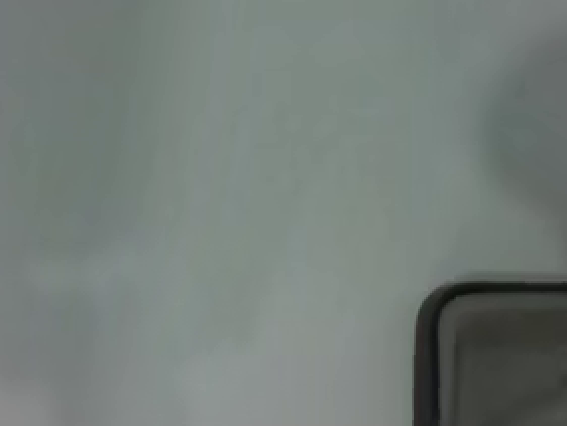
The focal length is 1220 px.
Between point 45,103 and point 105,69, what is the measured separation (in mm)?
14

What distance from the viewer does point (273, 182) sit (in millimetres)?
243

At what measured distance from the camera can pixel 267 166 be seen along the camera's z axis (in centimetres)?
24.2

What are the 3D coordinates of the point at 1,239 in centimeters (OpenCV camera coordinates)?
(-5.4, 0.5, 23.5)

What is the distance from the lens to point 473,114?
249 mm

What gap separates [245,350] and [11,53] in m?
0.074

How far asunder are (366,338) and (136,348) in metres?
0.046

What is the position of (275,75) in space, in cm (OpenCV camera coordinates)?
(-0.2, -2.7, 24.4)

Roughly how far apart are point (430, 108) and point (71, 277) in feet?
0.260

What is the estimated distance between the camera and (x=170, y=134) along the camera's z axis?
0.788ft

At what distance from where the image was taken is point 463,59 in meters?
0.249

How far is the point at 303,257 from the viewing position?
0.797ft

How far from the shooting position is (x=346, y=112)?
0.245 m

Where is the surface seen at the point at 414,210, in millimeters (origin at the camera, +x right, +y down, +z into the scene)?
(26, 0, 246)

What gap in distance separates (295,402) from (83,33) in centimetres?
8.4

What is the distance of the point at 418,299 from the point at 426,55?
1.95 inches

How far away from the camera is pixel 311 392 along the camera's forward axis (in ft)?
0.794

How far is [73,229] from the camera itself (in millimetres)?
237
